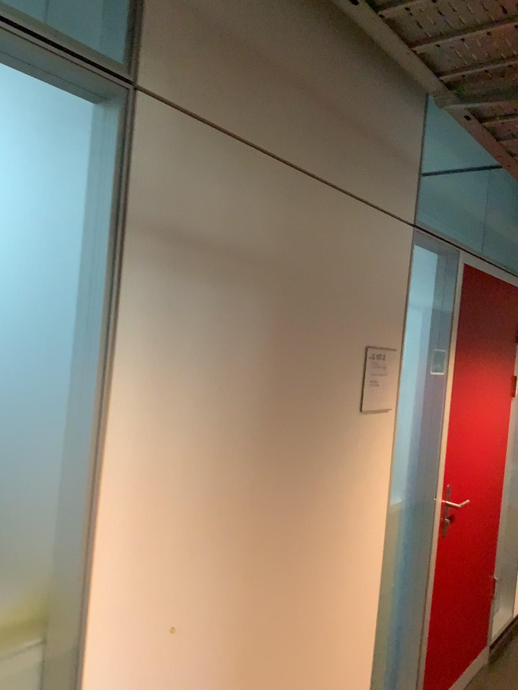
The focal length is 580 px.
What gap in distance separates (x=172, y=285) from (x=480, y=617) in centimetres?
287

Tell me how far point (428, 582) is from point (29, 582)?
1895mm

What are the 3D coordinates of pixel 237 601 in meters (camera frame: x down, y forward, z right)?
(0.66, 1.43, -0.05)

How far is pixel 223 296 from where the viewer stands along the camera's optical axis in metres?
1.31

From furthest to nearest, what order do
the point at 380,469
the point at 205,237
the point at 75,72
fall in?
the point at 380,469
the point at 205,237
the point at 75,72

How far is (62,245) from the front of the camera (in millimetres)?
1103

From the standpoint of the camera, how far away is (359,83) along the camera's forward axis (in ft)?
5.58

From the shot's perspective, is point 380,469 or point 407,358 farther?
point 407,358

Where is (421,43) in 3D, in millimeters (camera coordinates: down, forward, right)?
(-604, 1180, 334)

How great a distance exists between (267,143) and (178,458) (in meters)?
0.77

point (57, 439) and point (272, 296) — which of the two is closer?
point (57, 439)

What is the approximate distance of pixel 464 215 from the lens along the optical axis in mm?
3984

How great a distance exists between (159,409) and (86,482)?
8.0 inches

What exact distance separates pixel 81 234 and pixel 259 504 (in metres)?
0.80

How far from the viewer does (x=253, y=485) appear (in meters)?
1.45

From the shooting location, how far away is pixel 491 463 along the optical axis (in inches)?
115

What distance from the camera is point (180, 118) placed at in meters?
1.17

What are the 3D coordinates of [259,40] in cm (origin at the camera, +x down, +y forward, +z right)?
(-69, 134, 0)

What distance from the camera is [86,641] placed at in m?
1.09

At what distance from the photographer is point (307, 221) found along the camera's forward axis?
1546 mm

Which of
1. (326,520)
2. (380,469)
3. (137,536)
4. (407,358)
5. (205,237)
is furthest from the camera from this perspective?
(407,358)

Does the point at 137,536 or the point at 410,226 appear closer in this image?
the point at 137,536

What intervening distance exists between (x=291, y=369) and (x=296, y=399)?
89 millimetres
